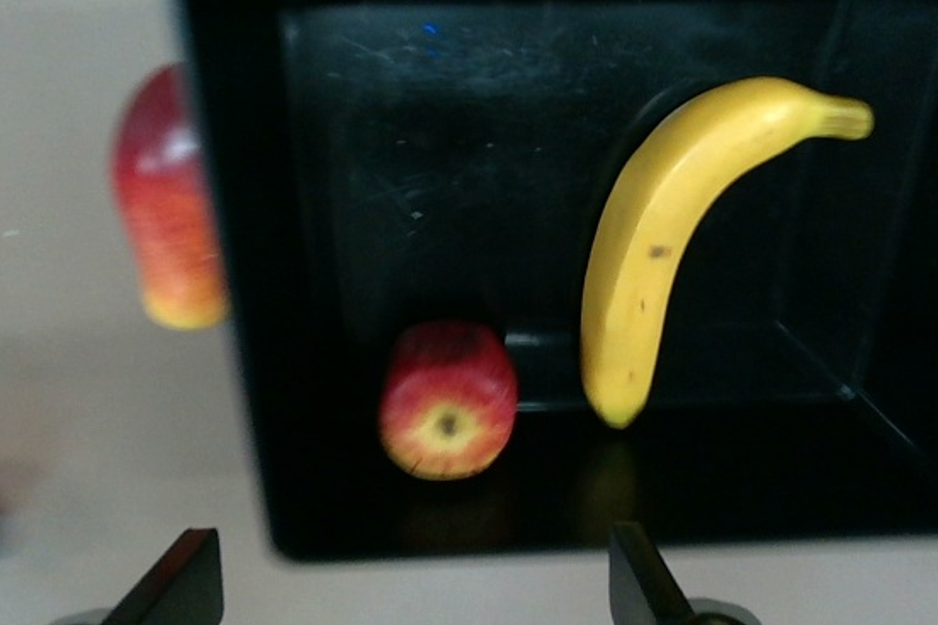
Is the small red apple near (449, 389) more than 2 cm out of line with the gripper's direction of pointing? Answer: No.
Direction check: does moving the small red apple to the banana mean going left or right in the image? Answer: Right.
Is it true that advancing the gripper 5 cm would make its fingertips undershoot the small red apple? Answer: Yes.
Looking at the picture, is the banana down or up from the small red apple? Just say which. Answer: Up.
